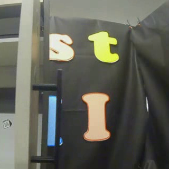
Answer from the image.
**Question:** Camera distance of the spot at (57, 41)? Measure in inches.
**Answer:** The image puts the spot at (57, 41) at a depth of 42.6 inches.

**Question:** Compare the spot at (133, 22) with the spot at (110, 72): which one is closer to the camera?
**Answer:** Comparing the spot at (133, 22) with the spot at (110, 72), the nearer to the camera is the spot at (110, 72).

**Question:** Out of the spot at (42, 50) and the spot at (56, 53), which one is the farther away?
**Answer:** Between the spot at (42, 50) and the spot at (56, 53), the object deeper in the scene is the spot at (56, 53).

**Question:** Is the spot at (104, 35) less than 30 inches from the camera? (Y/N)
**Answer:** N

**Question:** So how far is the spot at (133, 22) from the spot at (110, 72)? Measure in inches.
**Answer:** The Euclidean distance from the spot at (133, 22) to the spot at (110, 72) measures 23.6 inches.

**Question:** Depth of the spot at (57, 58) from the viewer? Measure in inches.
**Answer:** The camera is separated from the spot at (57, 58) by 41.1 inches.

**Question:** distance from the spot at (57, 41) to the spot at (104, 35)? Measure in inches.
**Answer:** From the spot at (57, 41) to the spot at (104, 35) it is 13.4 inches.

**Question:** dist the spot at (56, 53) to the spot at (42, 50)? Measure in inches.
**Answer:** The real-world distance between the spot at (56, 53) and the spot at (42, 50) is approximately 25.6 inches.

